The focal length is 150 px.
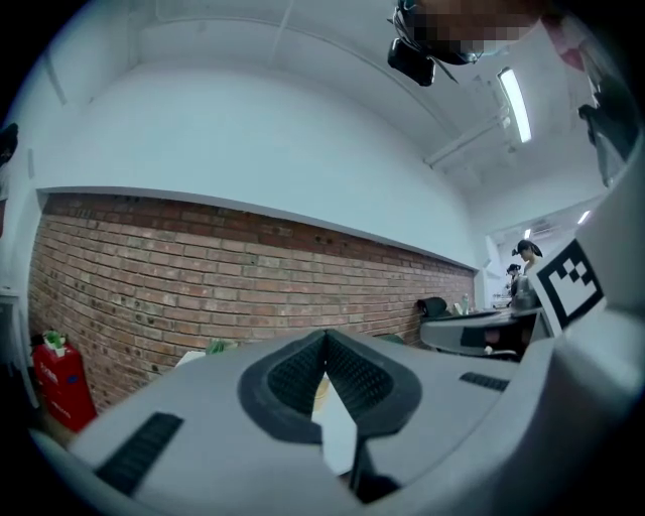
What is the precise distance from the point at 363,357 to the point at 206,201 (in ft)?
2.631

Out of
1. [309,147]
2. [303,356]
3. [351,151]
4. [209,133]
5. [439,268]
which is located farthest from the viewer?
[439,268]

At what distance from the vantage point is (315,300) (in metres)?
0.792

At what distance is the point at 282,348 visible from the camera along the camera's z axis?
78 millimetres

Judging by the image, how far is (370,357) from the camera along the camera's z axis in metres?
0.069

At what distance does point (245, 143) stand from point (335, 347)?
37.24 inches

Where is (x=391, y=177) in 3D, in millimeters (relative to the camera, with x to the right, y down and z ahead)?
(567, -662, 1125)

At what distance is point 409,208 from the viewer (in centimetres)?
114.8

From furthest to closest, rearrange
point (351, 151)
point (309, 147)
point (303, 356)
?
1. point (351, 151)
2. point (309, 147)
3. point (303, 356)

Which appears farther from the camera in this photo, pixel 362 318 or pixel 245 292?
pixel 362 318

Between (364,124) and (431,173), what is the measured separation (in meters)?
1.192

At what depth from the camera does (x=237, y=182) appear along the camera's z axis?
59.1cm

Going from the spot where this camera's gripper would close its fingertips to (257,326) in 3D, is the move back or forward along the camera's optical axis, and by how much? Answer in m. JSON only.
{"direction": "forward", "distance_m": 0.533}

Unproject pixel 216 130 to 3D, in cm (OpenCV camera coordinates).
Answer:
(-57.5, -68.1, 57.2)

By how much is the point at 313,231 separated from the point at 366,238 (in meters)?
0.344

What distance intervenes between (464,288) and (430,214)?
1441mm

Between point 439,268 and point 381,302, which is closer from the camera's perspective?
point 381,302

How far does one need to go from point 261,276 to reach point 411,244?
1.043 m

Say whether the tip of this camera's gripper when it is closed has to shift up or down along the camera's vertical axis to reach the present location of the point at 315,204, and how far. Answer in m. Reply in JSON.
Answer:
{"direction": "up", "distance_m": 0.322}

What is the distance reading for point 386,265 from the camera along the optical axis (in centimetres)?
107.1

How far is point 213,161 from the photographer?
1.809ft

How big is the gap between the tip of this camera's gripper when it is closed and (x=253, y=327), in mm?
678

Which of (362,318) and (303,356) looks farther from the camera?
(362,318)

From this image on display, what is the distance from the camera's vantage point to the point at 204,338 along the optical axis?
0.527 m

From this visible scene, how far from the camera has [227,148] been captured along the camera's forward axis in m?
0.589

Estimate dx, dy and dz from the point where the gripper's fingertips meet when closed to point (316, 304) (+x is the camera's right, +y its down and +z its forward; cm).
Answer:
(-4.3, 20.2, 68.0)

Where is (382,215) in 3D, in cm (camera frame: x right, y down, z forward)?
(39.3, -28.1, 96.0)
